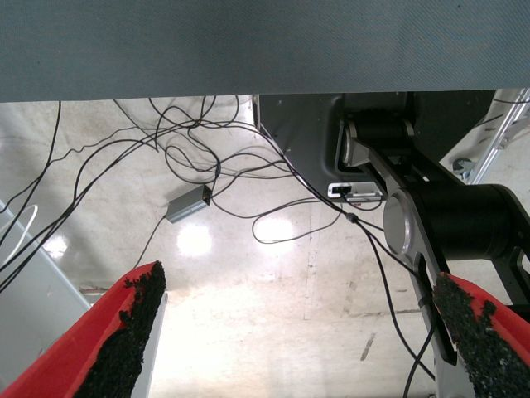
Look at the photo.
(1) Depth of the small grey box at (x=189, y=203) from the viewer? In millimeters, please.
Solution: ~1351 mm.
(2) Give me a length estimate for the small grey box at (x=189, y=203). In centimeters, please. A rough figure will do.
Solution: ~23 cm.
